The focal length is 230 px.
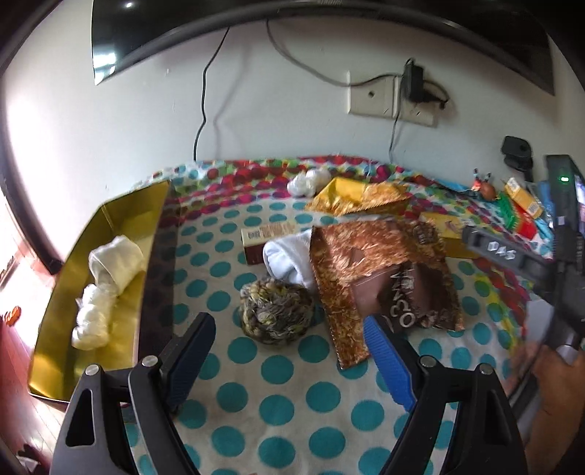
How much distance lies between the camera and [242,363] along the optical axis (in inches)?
6.25

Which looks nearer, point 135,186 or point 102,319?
point 102,319

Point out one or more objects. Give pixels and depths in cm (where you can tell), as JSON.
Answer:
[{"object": "rolled white sock", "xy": [289, 259], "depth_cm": 18.6}, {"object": "gold tray", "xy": [55, 350]}, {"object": "brown snack bag", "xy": [384, 278], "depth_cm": 15.3}, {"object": "polka-dot cloth", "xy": [293, 402], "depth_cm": 13.4}, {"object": "mottled yarn-like ball", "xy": [276, 310], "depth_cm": 14.1}, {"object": "small brown box", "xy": [261, 239]}]

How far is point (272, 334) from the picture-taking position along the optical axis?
14.4 cm

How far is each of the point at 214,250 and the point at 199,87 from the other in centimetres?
35.6

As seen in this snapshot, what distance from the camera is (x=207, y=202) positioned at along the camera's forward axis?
0.352 m

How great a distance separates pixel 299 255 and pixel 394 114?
13.54 inches

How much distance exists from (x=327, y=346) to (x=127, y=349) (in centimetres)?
18.9

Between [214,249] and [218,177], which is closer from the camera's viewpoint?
[214,249]

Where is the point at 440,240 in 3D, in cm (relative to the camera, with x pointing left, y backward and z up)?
(-14.7, -18.3, 1.1)

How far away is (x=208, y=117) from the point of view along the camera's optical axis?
386 mm

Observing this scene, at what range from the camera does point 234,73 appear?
0.319 meters

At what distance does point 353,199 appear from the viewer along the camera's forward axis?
237 millimetres

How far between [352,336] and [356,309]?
21 millimetres

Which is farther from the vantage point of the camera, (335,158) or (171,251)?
(335,158)

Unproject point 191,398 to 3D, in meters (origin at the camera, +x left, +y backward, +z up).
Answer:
(0.075, -0.134, -0.112)

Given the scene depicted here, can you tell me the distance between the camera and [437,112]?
29.6 cm

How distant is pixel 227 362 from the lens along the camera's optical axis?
0.523 ft
